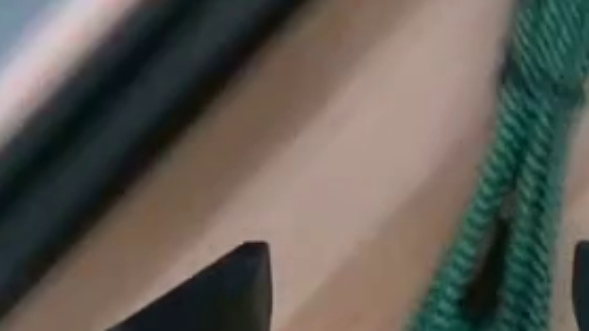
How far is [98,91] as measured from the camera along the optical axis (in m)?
0.12

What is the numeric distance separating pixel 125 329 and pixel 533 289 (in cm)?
6.7

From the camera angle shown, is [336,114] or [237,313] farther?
[336,114]

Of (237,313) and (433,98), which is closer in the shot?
(237,313)

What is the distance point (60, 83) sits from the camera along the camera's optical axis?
0.12m

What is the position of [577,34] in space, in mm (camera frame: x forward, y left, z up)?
(111, -48, 22)

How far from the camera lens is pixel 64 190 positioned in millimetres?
129

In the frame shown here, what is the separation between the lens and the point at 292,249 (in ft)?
0.42

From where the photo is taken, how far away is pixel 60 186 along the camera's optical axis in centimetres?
12.9

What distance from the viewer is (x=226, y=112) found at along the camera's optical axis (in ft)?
0.43

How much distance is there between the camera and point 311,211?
128 mm

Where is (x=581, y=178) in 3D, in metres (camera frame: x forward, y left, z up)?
(0.119, -0.052, -0.002)

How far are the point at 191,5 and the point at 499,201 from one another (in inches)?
2.52

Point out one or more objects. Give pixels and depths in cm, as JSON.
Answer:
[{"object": "black frame rail", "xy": [108, 89], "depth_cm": 12.6}]

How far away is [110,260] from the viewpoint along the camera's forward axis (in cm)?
13.6

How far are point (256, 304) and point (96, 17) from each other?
61 mm

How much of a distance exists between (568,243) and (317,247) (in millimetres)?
46
